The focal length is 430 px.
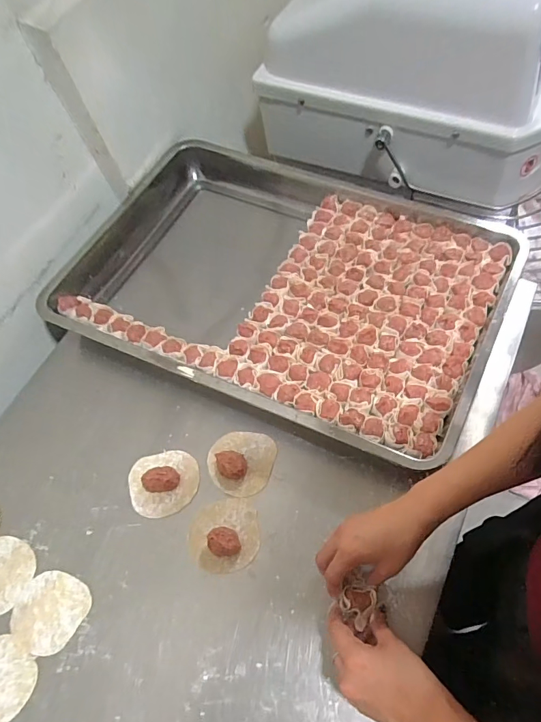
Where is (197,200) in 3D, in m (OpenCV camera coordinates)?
(-0.105, -0.253, 0.832)

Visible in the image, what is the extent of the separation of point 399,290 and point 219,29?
649mm

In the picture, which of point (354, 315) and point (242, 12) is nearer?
point (354, 315)

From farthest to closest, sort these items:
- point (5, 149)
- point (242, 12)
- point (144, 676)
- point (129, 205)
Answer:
point (242, 12), point (129, 205), point (5, 149), point (144, 676)

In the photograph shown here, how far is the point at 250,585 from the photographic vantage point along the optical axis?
0.447m

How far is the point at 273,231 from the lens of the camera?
2.561 ft

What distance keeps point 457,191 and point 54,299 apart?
659 millimetres

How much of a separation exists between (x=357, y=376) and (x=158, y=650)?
0.379 metres

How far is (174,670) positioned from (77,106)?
70.3cm

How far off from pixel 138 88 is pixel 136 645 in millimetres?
864

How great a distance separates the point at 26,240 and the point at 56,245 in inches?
1.44

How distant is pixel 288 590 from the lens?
1.428 ft

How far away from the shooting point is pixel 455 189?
2.519ft

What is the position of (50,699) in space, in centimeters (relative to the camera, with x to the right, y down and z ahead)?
(-21.9, 35.1, 42.8)

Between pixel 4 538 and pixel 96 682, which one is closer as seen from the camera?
pixel 96 682

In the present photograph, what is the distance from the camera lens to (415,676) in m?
0.305

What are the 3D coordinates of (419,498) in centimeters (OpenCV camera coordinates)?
(14.4, 13.3, 37.0)

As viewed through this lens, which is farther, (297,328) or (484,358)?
(297,328)

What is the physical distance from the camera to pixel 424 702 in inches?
11.31

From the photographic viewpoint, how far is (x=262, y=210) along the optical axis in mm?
789

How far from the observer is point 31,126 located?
671mm

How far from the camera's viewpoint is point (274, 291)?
638 millimetres

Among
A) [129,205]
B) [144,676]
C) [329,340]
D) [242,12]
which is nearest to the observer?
[144,676]
